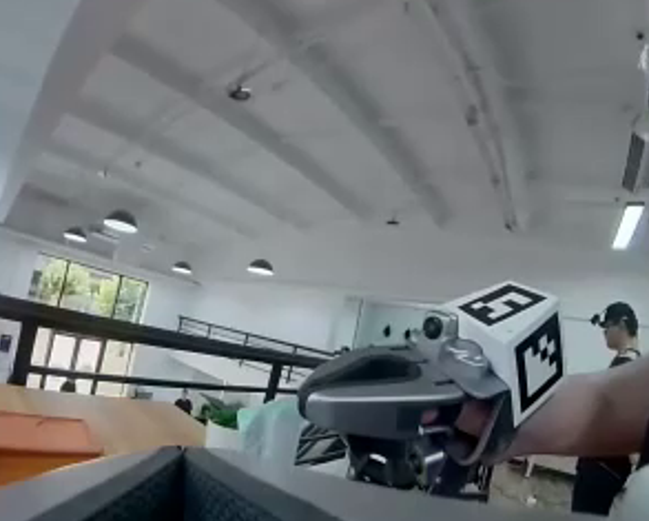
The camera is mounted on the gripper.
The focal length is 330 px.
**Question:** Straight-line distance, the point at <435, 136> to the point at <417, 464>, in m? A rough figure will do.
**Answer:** 4.60 metres

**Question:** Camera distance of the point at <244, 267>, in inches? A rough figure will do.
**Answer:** 294 inches

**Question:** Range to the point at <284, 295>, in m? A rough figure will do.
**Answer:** 7.23 metres

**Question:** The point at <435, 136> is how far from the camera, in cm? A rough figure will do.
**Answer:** 432 centimetres

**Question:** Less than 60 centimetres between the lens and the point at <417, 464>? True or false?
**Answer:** True

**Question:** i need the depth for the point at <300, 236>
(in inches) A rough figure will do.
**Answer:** 293 inches

